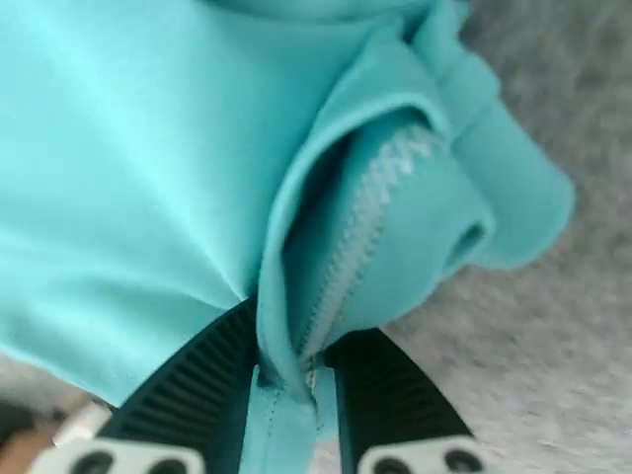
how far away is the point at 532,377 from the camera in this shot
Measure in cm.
14.7 cm or so.
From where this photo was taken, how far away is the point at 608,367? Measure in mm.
Approximately 136 mm.
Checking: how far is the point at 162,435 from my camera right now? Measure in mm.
About 80 mm from the camera.
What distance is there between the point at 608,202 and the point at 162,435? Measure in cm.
Somewhere around 10.4 cm.
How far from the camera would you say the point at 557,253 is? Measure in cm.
About 11.2 cm from the camera.
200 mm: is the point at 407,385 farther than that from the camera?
No
